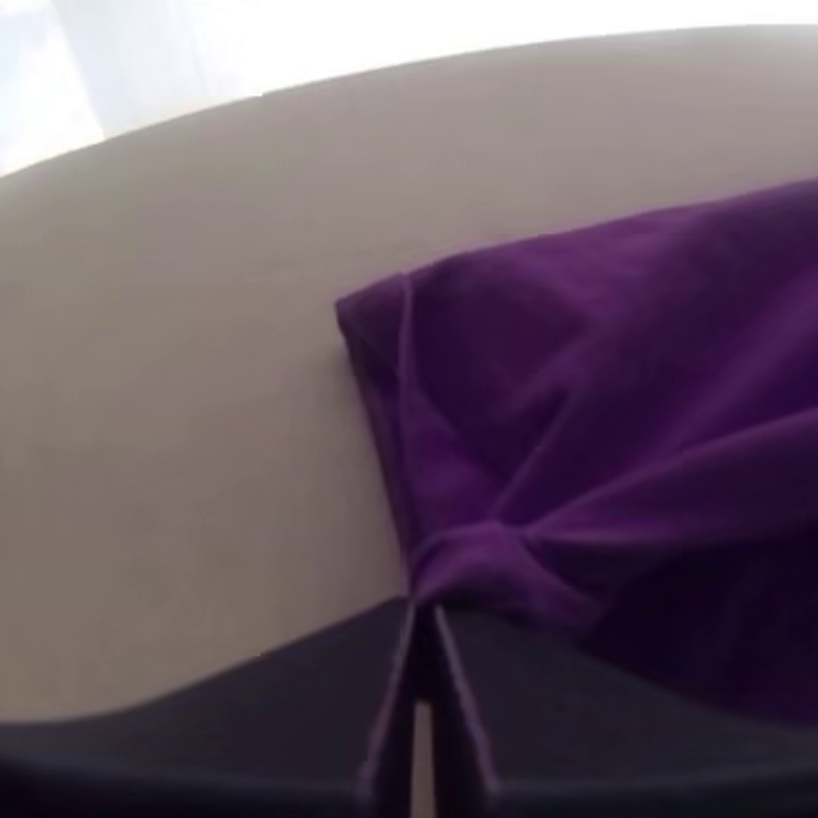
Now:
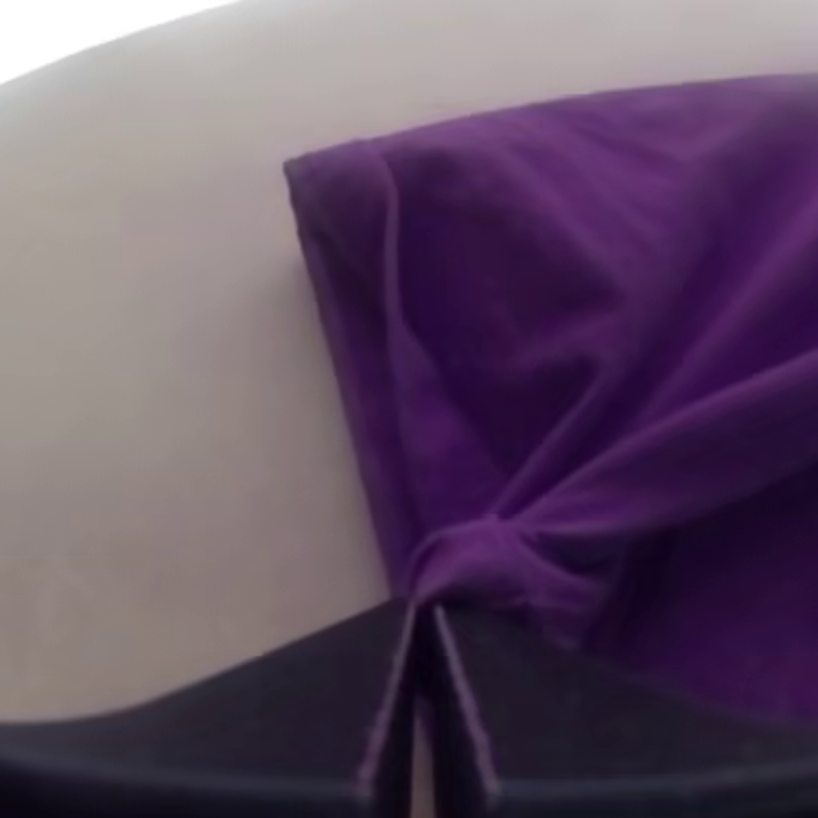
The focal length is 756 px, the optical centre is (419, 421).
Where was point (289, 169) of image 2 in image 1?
[339, 306]
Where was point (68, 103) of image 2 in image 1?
[109, 197]
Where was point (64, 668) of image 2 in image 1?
hidden
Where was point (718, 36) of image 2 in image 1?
[770, 152]
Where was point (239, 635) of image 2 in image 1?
hidden
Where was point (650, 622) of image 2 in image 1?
hidden
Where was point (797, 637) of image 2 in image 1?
out of view
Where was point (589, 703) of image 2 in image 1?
on the gripper
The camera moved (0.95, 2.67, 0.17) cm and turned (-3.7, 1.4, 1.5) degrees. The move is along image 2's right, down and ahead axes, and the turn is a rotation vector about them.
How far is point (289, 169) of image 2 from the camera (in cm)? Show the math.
Match in image 1: (339, 306)
Lens distortion: too large to triangulate
Depth by eye ≈ 19.0 cm
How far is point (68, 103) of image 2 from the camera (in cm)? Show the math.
Match in image 1: (109, 197)
Lens distortion: too large to triangulate
Depth by eye ≈ 27.7 cm
